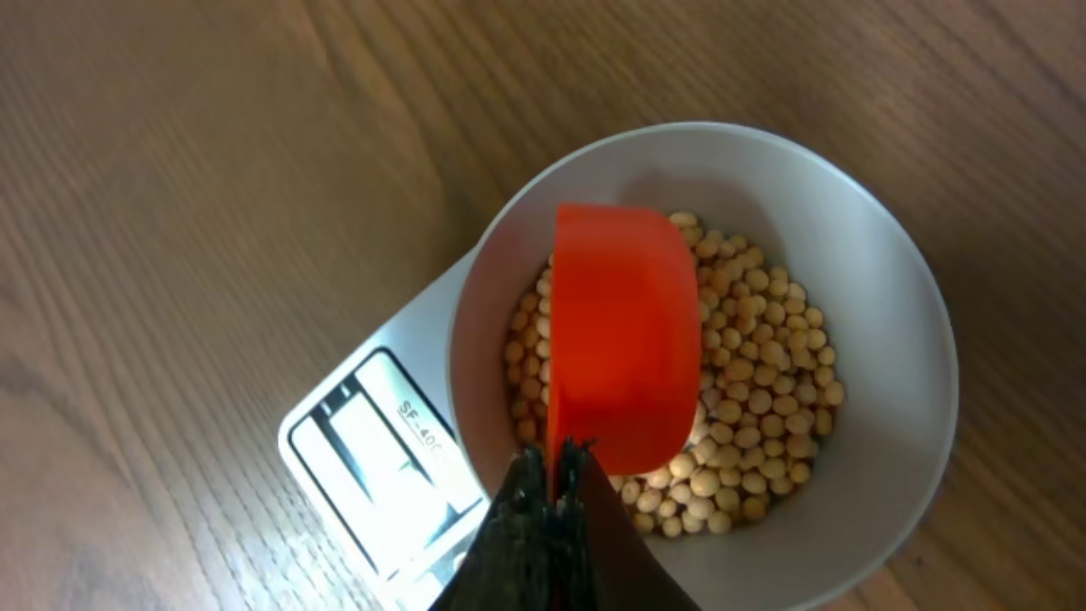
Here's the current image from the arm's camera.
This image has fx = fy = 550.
If the scale at column 375, row 459 must leave the photo by the nearest side, which way does it travel, left or right?

left

Pushed sideways the long way to the frame's border, which border does the bowl at column 764, row 189 hit, left or right?

left

